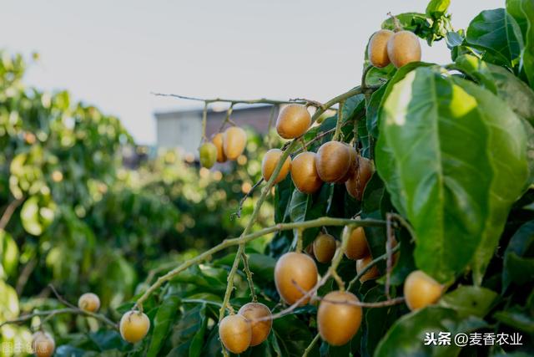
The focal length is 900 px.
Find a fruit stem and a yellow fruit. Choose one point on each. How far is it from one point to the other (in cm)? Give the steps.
Fruit stem: at (371, 266), depth ≈ 44.4 cm
Yellow fruit: at (339, 318), depth ≈ 40.5 cm
Gap in the image plane ≈ 2.7 cm
Depth gap = 44.4 - 40.5 = 3.9 cm
Straight-line distance = √(gap in the image plane² + depth gap²) = √(2.7² + 3.9²) = 4.7 cm
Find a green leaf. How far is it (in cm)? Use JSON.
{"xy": [450, 166], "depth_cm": 36.7}
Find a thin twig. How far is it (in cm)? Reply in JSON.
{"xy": [244, 199], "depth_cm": 49.9}
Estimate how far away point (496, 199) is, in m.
0.378
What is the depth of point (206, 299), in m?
0.595
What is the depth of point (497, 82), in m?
0.414
